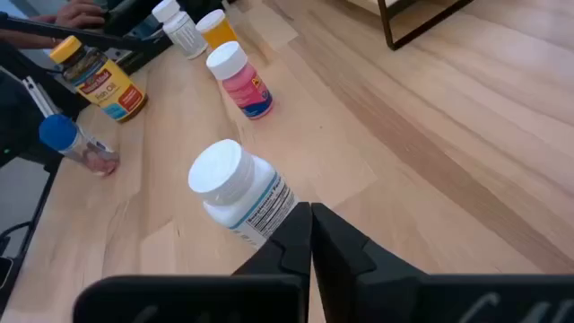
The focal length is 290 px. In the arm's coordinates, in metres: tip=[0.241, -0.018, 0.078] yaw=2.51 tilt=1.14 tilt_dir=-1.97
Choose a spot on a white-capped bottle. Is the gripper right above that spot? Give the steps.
White-capped bottle: at (244, 191)
Going straight down, the gripper lands at: (374, 290)
Gap right in the picture ≈ -0.052 m
Gap up in the picture ≈ 0.045 m
Picture right, in the arm's axes = (cos(yaw), sin(yaw)) = (cos(2.51), sin(2.51)) = (-0.807, 0.590)
Picture up, in the arm's axes = (-sin(yaw), cos(yaw)) = (-0.590, -0.807)
Move = gap right × picture right + gap up × picture up = -0.052 × (-0.807, 0.590) + 0.045 × (-0.590, -0.807) = (0.015, -0.067) m
Goal = tip + move = (0.241, -0.018) + (0.015, -0.067) = (0.256, -0.085) m
Length of the move = √(0.015² + (-0.067)²) = 0.069 m
Lined up (within 0.02 m)? 0.069 ≥ 0.02, so no
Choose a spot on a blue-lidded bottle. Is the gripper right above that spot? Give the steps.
Blue-lidded bottle: at (65, 137)
Going straight down, the gripper lands at: (374, 290)
Gap right in the picture ≈ -0.329 m
Gap up in the picture ≈ 0.206 m
Picture right, in the arm's axes = (cos(yaw), sin(yaw)) = (cos(2.51), sin(2.51)) = (-0.807, 0.590)
Picture up, in the arm's axes = (-sin(yaw), cos(yaw)) = (-0.590, -0.807)
Move = gap right × picture right + gap up × picture up = -0.329 × (-0.807, 0.590) + 0.206 × (-0.590, -0.807) = (0.144, -0.360) m
Goal = tip + move = (0.241, -0.018) + (0.144, -0.360) = (0.385, -0.378) m
Length of the move = √(0.144² + (-0.360)²) = 0.388 m
Lined up (within 0.02 m)? 0.388 ≥ 0.02, so no
